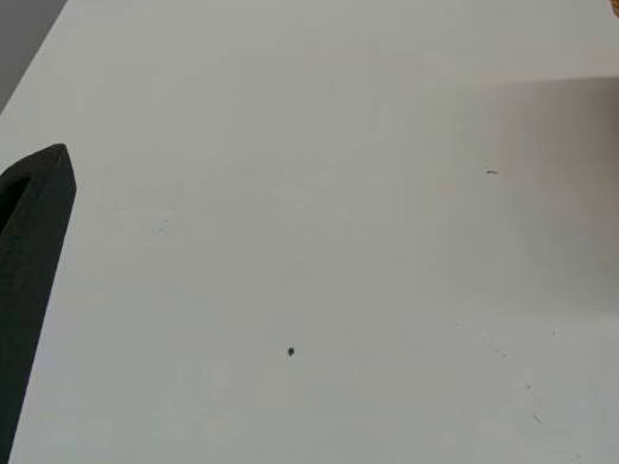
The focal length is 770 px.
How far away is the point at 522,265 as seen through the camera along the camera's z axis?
1.303 ft

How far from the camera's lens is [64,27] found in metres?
0.643

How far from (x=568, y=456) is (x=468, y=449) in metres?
0.040

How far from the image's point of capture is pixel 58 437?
34.5cm

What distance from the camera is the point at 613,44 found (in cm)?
54.7

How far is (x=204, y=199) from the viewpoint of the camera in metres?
0.456

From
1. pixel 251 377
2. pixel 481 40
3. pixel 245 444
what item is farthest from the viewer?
pixel 481 40

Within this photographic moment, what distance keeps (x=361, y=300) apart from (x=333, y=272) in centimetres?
2.5

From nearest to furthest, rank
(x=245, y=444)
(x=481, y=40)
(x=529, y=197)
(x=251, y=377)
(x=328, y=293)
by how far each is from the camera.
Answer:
(x=245, y=444)
(x=251, y=377)
(x=328, y=293)
(x=529, y=197)
(x=481, y=40)

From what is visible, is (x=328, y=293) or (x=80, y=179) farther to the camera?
(x=80, y=179)

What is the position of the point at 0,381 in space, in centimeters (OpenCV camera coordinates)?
(-3.6, 1.7, 9.0)

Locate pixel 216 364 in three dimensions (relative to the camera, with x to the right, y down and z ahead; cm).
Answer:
(-4.4, 6.3, 36.7)

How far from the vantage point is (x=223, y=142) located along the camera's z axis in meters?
0.498

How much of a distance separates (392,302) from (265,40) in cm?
28.7

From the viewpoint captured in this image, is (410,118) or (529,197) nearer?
(529,197)

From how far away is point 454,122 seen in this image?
49.2 cm

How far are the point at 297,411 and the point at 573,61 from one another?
0.335m

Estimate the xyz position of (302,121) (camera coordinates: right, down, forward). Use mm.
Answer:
(-5, -73, 506)

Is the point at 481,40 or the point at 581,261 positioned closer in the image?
the point at 581,261

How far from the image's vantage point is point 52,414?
13.99 inches

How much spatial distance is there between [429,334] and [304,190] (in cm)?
12.8

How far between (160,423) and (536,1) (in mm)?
447

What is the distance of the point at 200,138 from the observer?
0.505m
